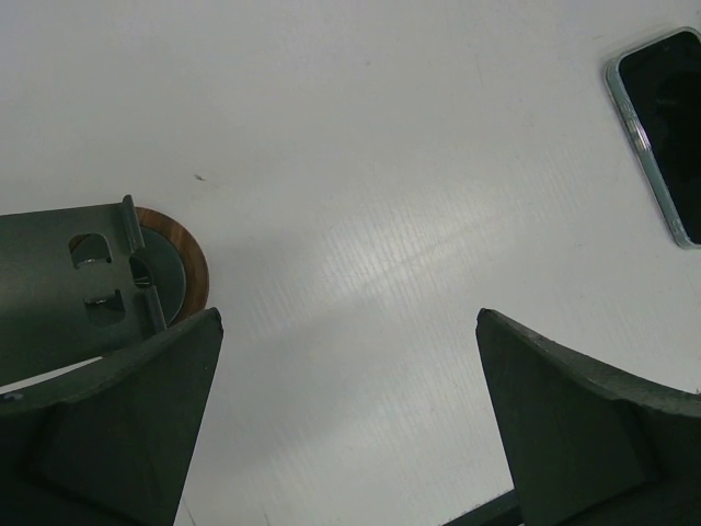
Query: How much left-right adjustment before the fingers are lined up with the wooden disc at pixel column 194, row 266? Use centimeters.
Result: 9.6 cm to the left.
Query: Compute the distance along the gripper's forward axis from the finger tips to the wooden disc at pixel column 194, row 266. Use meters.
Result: 0.087 m or so.
